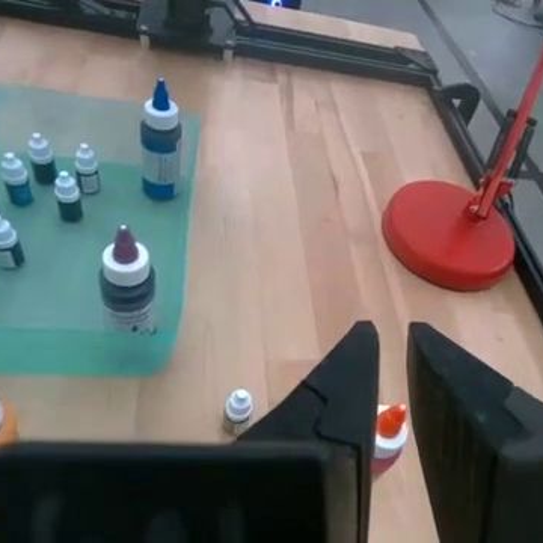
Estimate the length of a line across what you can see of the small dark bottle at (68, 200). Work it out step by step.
Real size: about 4.4 cm
Edge pixels: (62, 171), (73, 221)
Apparent size = sqrt((73 - 62)^2 + (221 - 171)^2) = 51 px
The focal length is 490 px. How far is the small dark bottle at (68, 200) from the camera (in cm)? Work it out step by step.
Depth = focal length * real size / apparent size = 490 * 4.4 / 51 = 42.3 cm
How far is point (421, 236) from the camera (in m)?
0.50
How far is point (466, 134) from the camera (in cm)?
69.1
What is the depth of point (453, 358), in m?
0.09
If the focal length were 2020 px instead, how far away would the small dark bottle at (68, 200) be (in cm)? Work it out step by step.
Depth = focal length * real size / apparent size = 2020 * 4.4 / 51 = 174.3 cm
